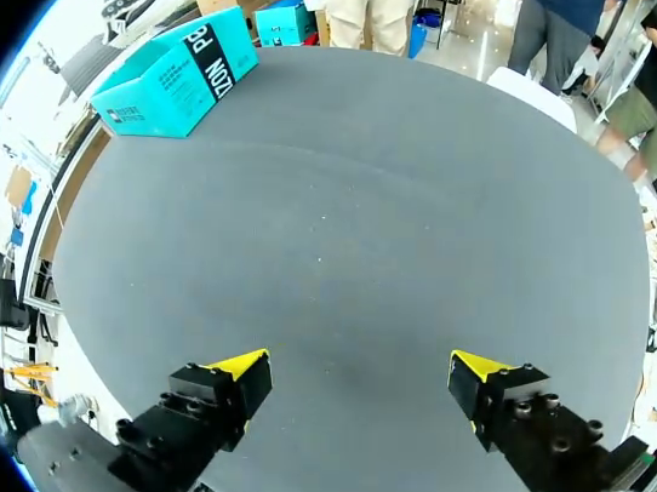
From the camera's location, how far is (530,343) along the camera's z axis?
0.182 m

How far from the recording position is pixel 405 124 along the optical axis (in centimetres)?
29.0

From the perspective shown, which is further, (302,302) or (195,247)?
(195,247)

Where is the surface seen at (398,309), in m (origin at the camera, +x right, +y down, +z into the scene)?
(0.061, 0.057, 0.216)

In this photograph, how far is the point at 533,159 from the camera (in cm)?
25.3

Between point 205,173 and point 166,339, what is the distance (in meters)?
0.212

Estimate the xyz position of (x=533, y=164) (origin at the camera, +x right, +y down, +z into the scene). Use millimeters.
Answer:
(275, -117, 251)

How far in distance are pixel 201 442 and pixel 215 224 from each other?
0.843ft

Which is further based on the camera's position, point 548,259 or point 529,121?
point 529,121

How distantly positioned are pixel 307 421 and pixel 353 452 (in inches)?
2.06

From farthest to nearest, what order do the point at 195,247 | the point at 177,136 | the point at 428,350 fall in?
the point at 177,136 > the point at 195,247 > the point at 428,350

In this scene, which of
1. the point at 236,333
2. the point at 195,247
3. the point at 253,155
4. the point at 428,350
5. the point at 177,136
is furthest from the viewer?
the point at 177,136

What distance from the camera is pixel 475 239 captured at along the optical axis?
227 mm

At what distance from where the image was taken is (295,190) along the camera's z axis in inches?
10.73

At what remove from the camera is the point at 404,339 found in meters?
0.205

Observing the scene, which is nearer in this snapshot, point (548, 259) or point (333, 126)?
point (548, 259)

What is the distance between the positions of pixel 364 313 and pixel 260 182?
0.186 meters

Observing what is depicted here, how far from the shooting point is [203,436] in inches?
1.90

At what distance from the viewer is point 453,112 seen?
294 mm

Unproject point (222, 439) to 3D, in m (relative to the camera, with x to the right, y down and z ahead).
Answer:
(-0.035, 0.058, 0.057)

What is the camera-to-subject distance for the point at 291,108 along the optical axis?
1.072ft

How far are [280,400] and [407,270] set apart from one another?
17.0cm

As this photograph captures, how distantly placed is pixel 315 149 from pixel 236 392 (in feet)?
0.892
